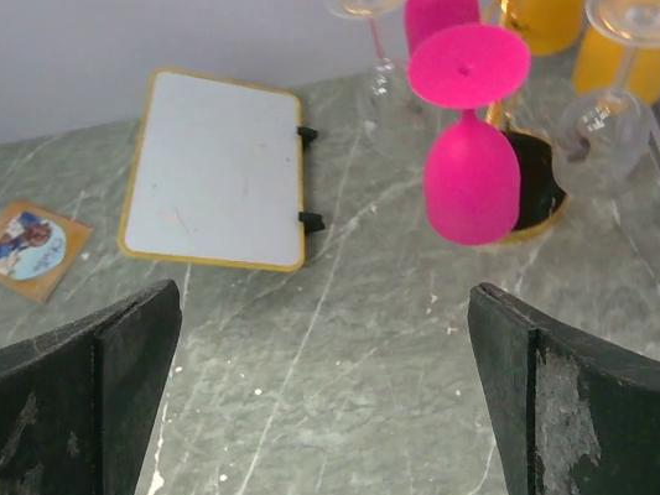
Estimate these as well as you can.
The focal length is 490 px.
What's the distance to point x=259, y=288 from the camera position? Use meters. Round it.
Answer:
Maybe 0.63 meters.
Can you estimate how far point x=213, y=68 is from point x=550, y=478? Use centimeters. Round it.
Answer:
roughly 77 centimeters
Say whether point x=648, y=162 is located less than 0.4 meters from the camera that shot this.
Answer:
no
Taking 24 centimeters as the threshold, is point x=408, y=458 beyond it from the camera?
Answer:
yes
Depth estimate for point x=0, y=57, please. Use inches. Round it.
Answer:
29 inches.
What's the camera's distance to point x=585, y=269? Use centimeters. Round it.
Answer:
Roughly 53 centimeters.
